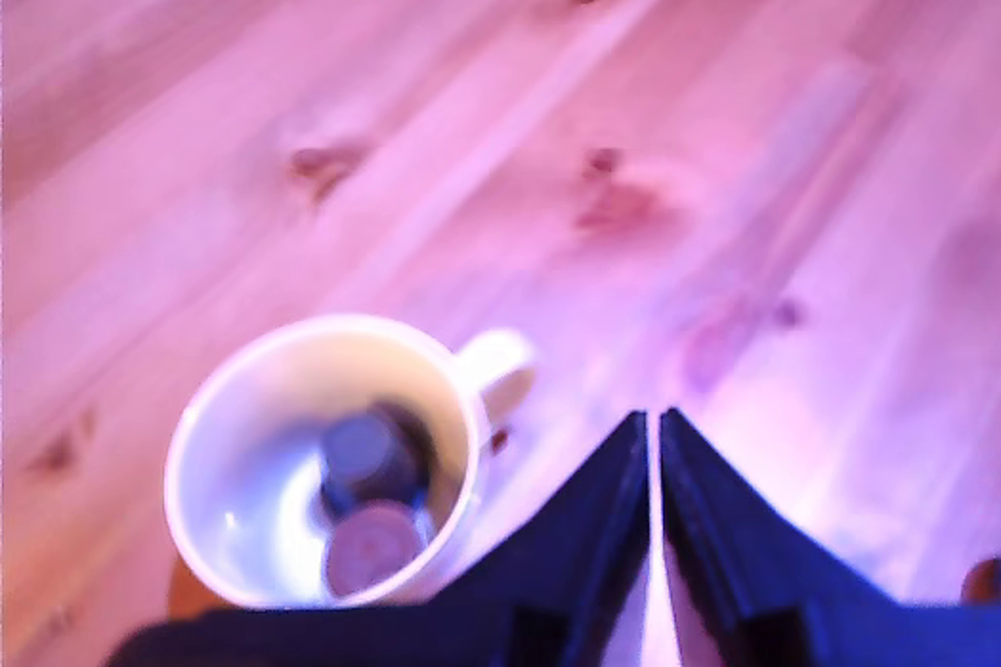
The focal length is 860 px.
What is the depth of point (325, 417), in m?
0.290
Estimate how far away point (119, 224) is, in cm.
35.6
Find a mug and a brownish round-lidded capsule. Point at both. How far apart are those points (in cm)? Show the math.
Mug: pixel (249, 520), depth ≈ 27.8 cm
Brownish round-lidded capsule: pixel (375, 543), depth ≈ 26.0 cm
Offset in the image plane ≈ 4.5 cm
Depth offset = 27.8 − 26.0 = 1.8 cm
Total distance = √(offset in the image plane² + depth offset²) = √(4.5² + 1.8²) = 4.8 cm
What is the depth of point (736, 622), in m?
0.072
